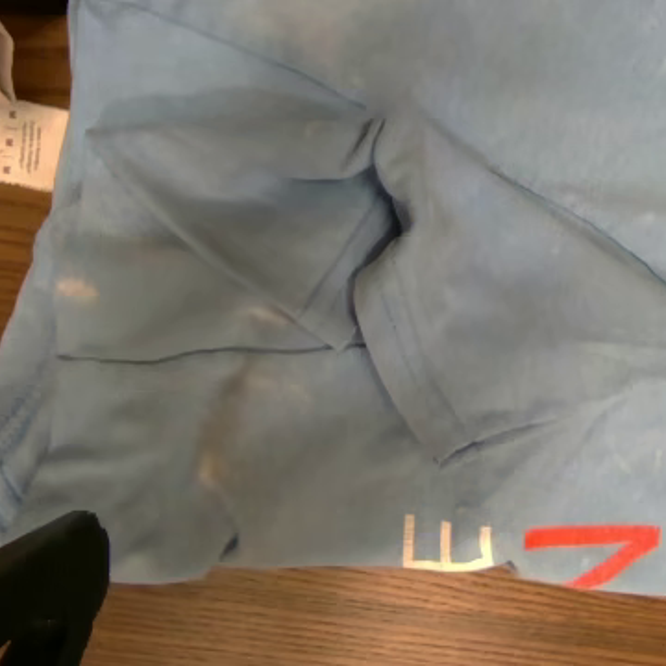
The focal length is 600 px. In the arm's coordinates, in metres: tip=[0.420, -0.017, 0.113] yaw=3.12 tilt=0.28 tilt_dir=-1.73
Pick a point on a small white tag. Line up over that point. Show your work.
Small white tag: at (28, 123)
Where the gripper would land: (382, 372)
Offset right in the image ≈ -0.114 m
Offset up in the image ≈ 0.084 m
Image right, in the arm's axes = (cos(yaw), sin(yaw)) = (cos(3.12), sin(3.12)) = (-1.000, 0.022)
Image up, in the arm's axes = (-sin(yaw), cos(yaw)) = (-0.022, -1.000)
Move = offset right × image right + offset up × image up = -0.114 × (-1.000, 0.022) + 0.084 × (-0.022, -1.000) = (0.112, -0.087) m
Goal = tip + move = (0.420, -0.017) + (0.112, -0.087) = (0.532, -0.104) m
Length of the move = √(0.112² + (-0.087)²) = 0.142 m
Lined up already (within 0.02 m)? 0.142 ≥ 0.02, so no
